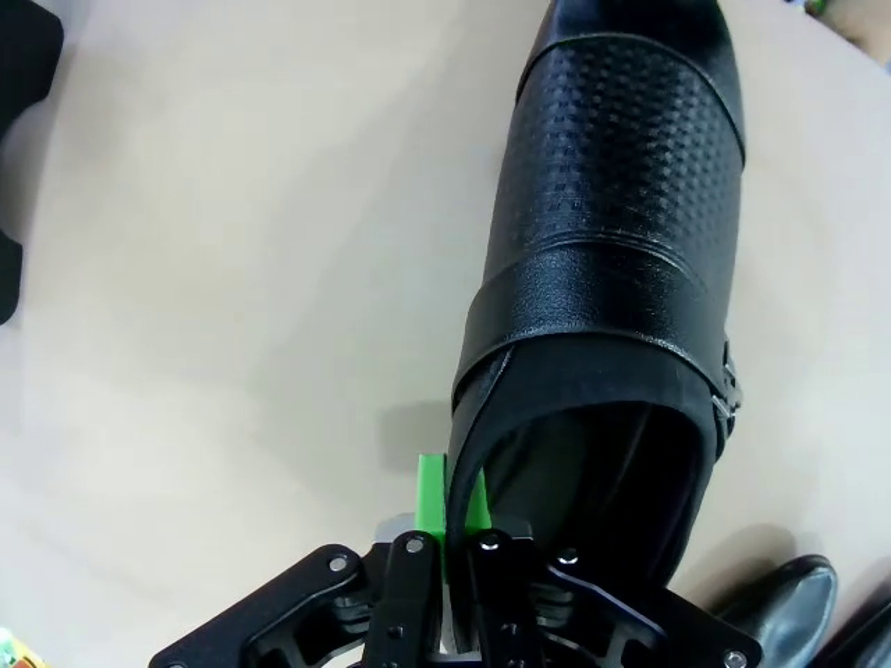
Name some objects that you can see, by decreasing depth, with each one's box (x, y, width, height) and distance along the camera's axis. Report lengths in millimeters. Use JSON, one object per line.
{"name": "black object", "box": [447, 0, 296, 584], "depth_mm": 94}
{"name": "black object", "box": [150, 532, 612, 136], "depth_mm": 83}

